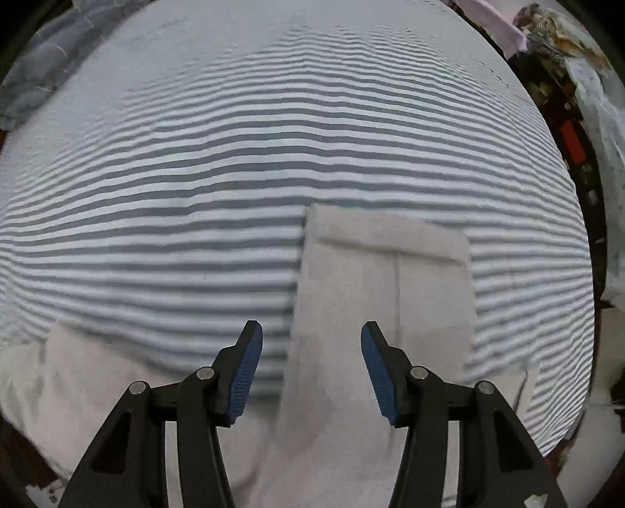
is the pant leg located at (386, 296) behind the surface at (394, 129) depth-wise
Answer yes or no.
No.

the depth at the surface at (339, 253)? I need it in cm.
19.5 centimetres.

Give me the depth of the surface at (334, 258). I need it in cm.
19.4 centimetres.

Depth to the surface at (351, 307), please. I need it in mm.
187 millimetres.

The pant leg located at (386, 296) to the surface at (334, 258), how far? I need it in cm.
5.3 centimetres.

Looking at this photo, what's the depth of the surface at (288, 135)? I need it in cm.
21.6 centimetres.

